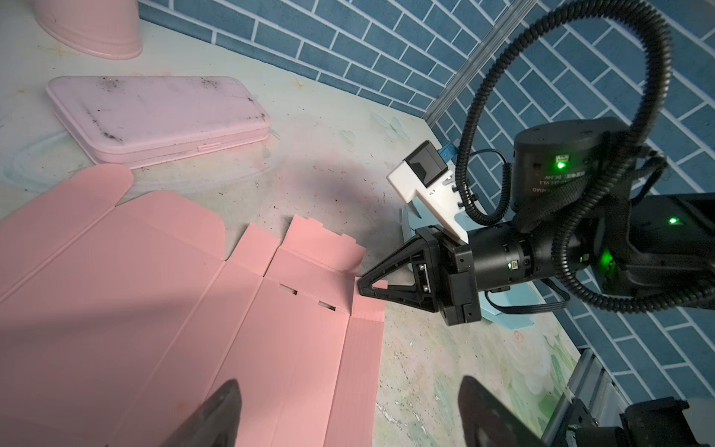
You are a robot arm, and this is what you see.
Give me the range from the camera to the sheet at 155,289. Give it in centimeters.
21.1 cm
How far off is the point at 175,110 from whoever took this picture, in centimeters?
27.6 cm
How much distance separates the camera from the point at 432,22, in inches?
23.2 in
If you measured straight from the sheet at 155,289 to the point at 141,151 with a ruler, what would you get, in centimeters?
12.8 cm
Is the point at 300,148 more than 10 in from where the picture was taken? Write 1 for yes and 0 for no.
1
